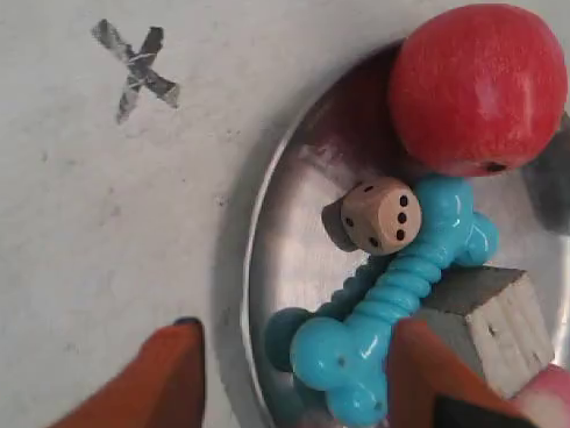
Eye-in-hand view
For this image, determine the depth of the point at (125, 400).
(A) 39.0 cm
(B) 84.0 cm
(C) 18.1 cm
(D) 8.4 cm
(D) 8.4 cm
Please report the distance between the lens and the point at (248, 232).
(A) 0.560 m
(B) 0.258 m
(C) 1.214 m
(B) 0.258 m
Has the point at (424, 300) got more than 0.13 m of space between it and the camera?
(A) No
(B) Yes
(B) Yes
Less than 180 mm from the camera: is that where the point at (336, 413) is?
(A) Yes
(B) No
(B) No
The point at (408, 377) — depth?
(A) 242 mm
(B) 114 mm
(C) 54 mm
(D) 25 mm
(B) 114 mm
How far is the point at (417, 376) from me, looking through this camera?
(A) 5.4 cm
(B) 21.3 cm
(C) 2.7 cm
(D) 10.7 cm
(D) 10.7 cm
